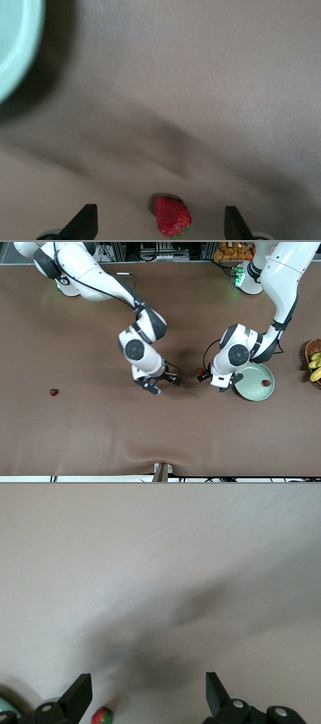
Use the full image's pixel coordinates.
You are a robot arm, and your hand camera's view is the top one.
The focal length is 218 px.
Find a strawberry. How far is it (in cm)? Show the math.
Position in the image: (172, 217)
Edge pixels: (166, 195), (178, 236)
Span in pixels = √((178 - 166)² + (236 - 195)²) = 43 px
Actual span ≈ 3.8 cm
Distance from the camera = focal length × actual span / span in pixels = 218 × 3.8 / 43 = 19.3 cm
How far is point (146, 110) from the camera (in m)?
0.180
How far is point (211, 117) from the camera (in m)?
0.181
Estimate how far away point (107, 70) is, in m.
0.171
